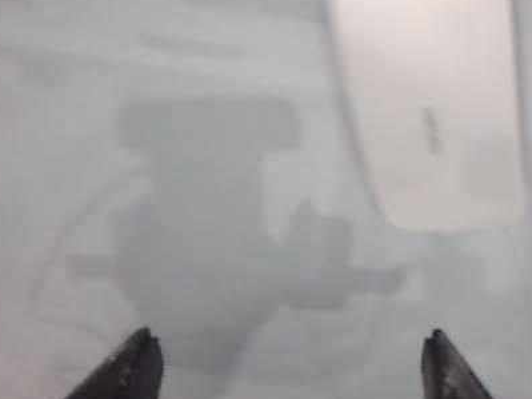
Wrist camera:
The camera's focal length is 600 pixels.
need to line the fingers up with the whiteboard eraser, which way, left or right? right
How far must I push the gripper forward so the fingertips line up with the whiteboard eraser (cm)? 14.1
